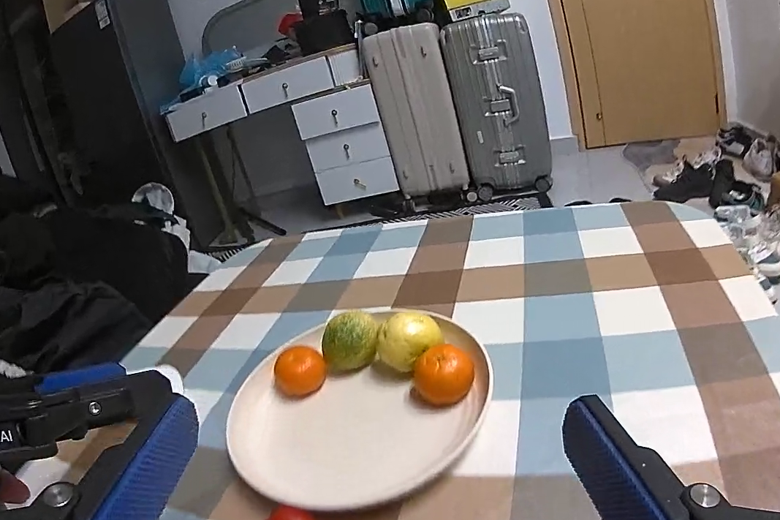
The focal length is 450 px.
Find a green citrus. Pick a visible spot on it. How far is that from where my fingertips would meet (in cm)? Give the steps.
Where the fingertips would meet: at (384, 400), depth ≈ 12.9 cm
Green citrus: at (351, 339), depth ≈ 34.9 cm
Ahead = object depth − fingertip depth = 34.9 − 12.9 = 22.0 cm
Right of the fingertips ≈ -2.4 cm
Down from the fingertips ≈ 1.3 cm
Straight-line distance = √(ahead² + right² + down²) = √(22.0² + (-2.4)² + 1.3²) = 22.2 cm
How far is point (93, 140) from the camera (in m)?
1.895
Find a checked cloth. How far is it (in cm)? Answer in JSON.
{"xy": [616, 283], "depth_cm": 37.9}
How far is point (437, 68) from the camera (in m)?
1.559
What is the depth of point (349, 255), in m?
0.577
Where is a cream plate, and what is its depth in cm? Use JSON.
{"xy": [287, 458], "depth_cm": 29.7}
